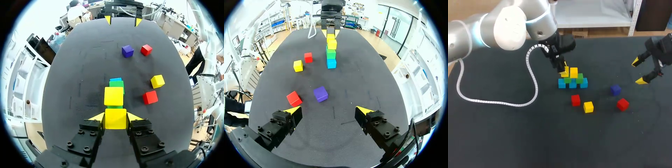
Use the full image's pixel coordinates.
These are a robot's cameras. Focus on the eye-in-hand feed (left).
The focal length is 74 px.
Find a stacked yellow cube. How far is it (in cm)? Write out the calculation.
Location: (113, 96)
Opposite edges: (113, 86), (113, 106)
Size in pixels = 106 - 86 = 20 px
Real size: about 3.3 cm
Distance = focal length * real size / size in pixels = 74 * 3.3 / 20 = 12.2 cm
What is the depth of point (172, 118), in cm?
17.7
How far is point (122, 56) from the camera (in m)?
0.256
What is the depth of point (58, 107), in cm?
20.4
